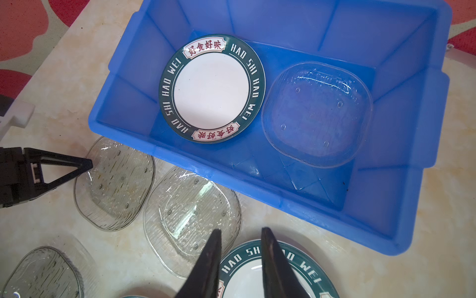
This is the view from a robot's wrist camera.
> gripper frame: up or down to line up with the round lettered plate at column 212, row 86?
It's up in the gripper's frame.
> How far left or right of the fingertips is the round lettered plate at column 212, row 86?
Close to 4.5 cm left.
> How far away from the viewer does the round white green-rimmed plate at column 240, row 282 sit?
The depth is 23.5 cm.
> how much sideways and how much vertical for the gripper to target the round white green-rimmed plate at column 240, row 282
Go 0.2 cm right and 18.4 cm down.
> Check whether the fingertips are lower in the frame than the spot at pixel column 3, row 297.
No.
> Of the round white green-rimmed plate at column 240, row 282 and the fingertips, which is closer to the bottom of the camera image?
The round white green-rimmed plate at column 240, row 282 is closer to the bottom edge than the fingertips.
